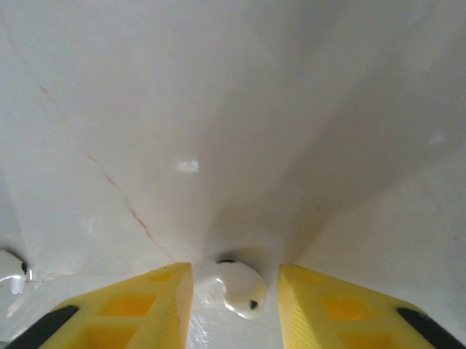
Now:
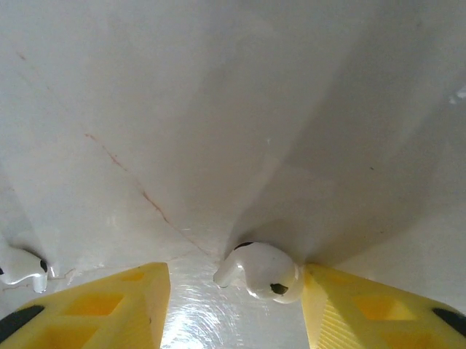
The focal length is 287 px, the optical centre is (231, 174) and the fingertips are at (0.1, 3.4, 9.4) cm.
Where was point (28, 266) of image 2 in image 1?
[10, 267]
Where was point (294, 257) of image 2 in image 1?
[263, 275]
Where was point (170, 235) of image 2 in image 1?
[150, 249]
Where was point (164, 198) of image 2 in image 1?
[150, 217]
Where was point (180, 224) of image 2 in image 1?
[161, 240]
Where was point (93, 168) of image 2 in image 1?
[89, 184]
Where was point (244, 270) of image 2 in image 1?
[224, 285]
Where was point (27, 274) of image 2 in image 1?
[7, 275]
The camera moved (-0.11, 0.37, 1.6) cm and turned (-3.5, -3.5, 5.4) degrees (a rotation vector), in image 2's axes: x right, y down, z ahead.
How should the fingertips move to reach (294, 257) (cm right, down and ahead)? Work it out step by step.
In image 1: (263, 275)
Lens distortion: small
Without the rotation = (263, 275) rotated by (3.5, 3.5, -5.4) degrees = (289, 252)
Parallax in x = 289 - 294 = -5 px, too small to triangulate
Depth by eye ≈ 8.8 cm
Right of the camera = (x - centre x) * depth / focal length = (294 - 231) * 8.8 / 287 = 1.9 cm
Down from the camera = (y - centre y) * depth / focal length = (257 - 174) * 8.8 / 287 = 2.5 cm
From the fingertips = (right, down, depth) - fingertips = (1.9, 2.5, 8.8) - (0.1, 3.4, 9.4) = (1.8, -0.9, -0.6) cm
Between the fingers? yes
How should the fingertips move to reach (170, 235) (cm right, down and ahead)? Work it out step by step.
In image 1: (150, 249)
Lens distortion: small
Without the rotation = (150, 249) rotated by (3.5, 3.5, -5.4) degrees = (176, 236)
Parallax in x = 176 - 170 = 6 px, too small to triangulate
Depth by eye ≈ 9.9 cm
Right of the camera = (x - centre x) * depth / focal length = (170 - 231) * 9.9 / 287 = -2.1 cm
Down from the camera = (y - centre y) * depth / focal length = (235 - 174) * 9.9 / 287 = 2.1 cm
From the fingertips = (right, down, depth) - fingertips = (-2.1, 2.1, 9.9) - (0.1, 3.4, 9.4) = (-2.2, -1.3, 0.5) cm
Between the fingers? maybe
